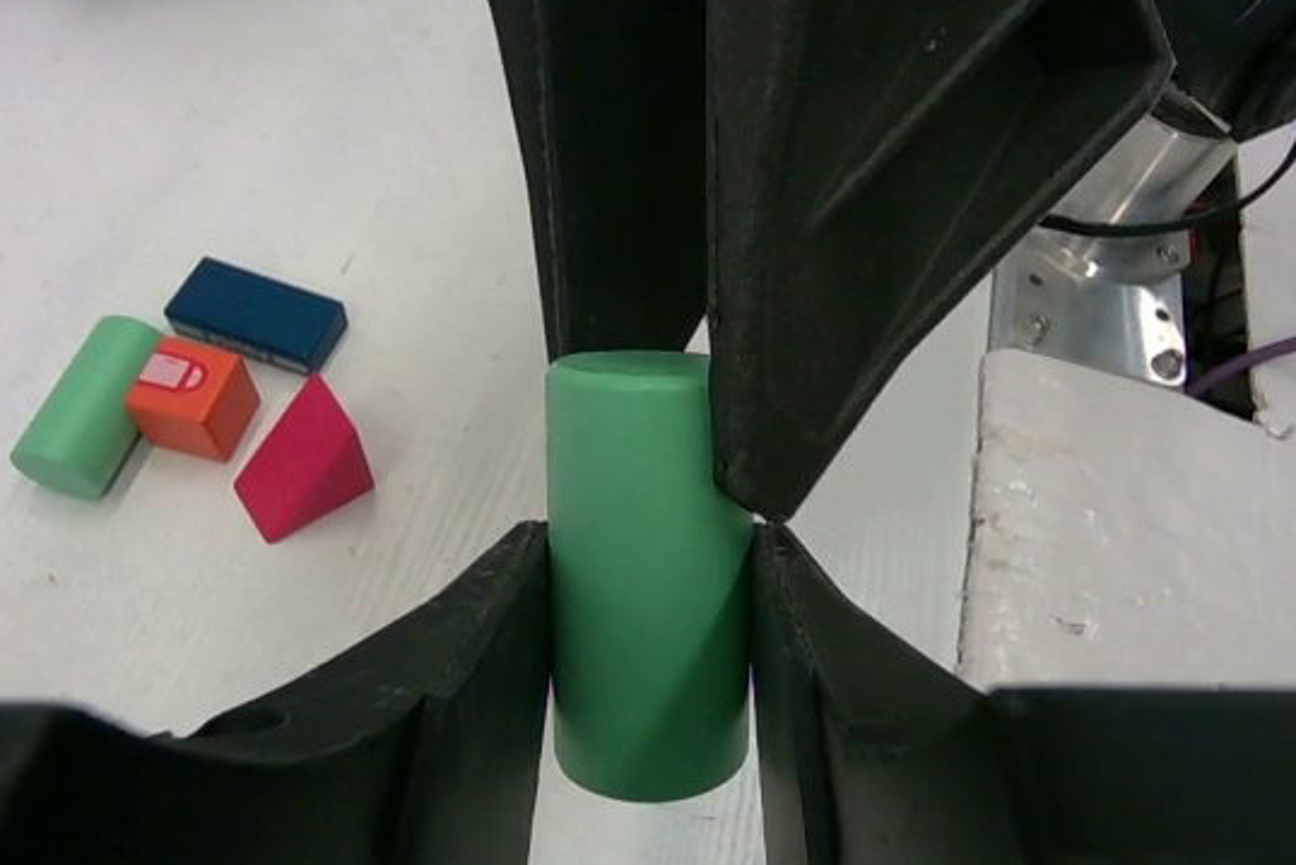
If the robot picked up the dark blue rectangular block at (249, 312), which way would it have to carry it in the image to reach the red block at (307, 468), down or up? down
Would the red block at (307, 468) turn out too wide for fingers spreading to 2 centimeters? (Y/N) Y
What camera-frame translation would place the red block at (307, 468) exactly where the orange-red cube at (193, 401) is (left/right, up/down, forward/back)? left by 3.9 centimeters, up by 2.3 centimeters and back by 0.1 centimeters
